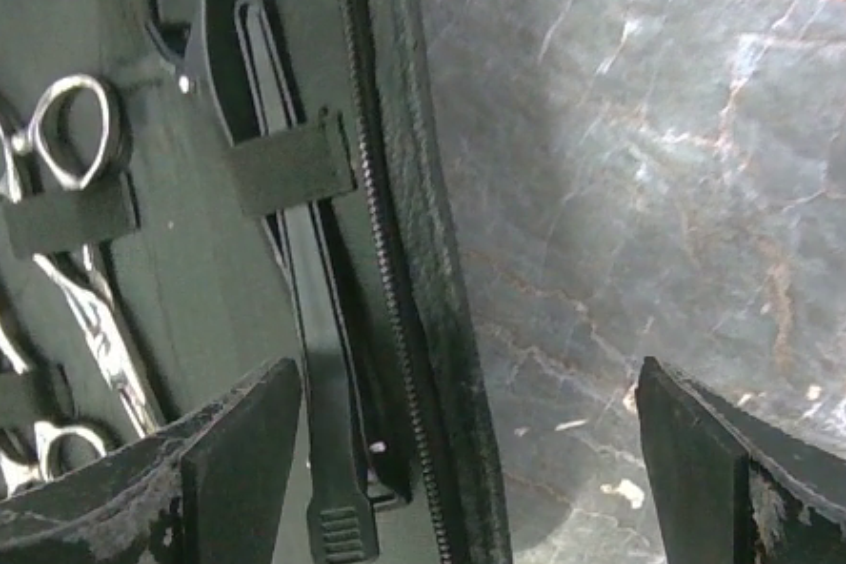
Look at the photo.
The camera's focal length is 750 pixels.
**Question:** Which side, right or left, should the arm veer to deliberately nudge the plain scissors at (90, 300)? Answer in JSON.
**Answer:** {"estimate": "left"}

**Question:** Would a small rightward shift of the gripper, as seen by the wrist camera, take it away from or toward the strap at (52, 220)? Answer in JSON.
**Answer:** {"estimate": "away from"}

